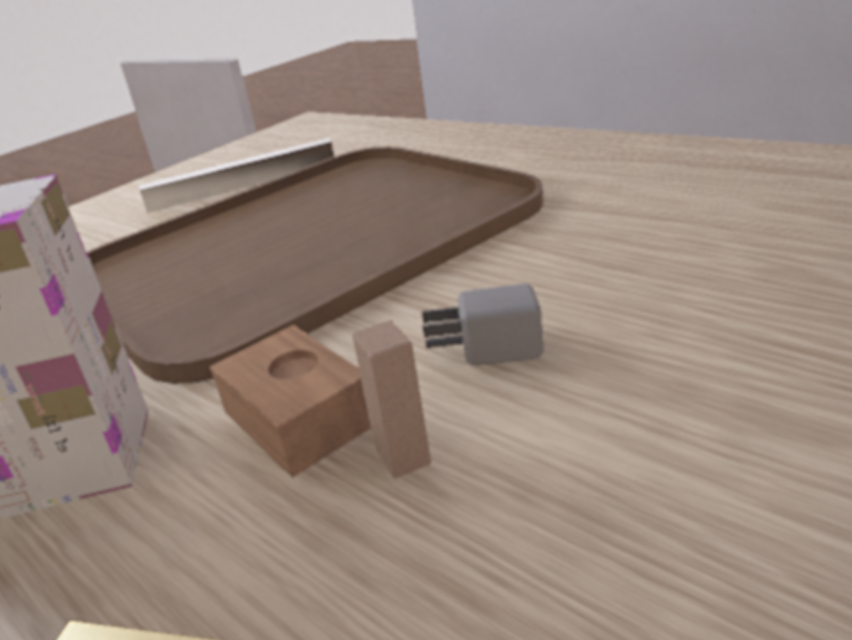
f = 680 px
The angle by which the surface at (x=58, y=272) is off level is 90 degrees.
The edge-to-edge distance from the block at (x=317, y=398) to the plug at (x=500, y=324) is 4.1 centimeters.
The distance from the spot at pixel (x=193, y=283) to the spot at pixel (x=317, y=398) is 20.1 centimeters.
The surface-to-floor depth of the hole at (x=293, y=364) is 0.5 centimeters.
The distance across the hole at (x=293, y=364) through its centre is 2.2 centimeters.
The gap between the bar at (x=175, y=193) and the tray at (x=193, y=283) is 1.6 centimeters.
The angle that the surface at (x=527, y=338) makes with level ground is 90 degrees.
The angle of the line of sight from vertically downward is 59 degrees.
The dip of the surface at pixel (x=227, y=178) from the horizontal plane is 89 degrees.
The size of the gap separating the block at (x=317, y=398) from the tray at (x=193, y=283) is 2.6 centimeters.
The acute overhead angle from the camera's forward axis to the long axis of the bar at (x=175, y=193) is 72 degrees.
